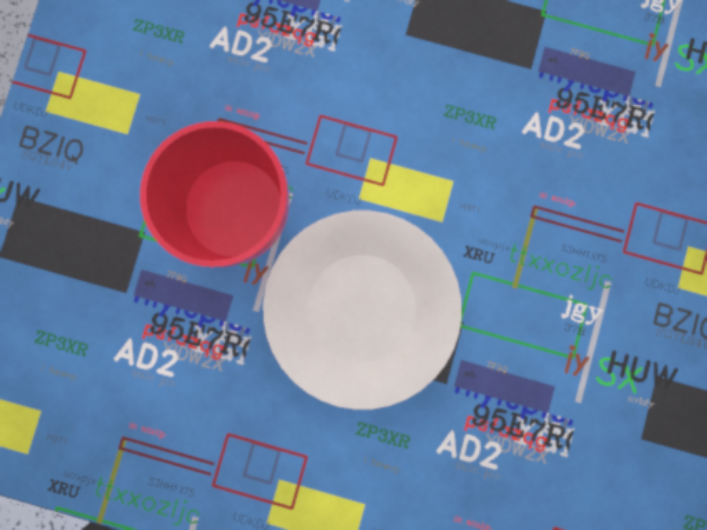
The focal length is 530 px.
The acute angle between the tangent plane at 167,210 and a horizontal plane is 83°.
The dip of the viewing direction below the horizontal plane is 87°.
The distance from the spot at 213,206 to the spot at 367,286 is 15 centimetres.
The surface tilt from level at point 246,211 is 0°.
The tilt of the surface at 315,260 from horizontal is 28°.
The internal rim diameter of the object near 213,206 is 10 centimetres.
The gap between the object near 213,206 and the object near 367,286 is 1 centimetre.
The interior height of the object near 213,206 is 7 centimetres.
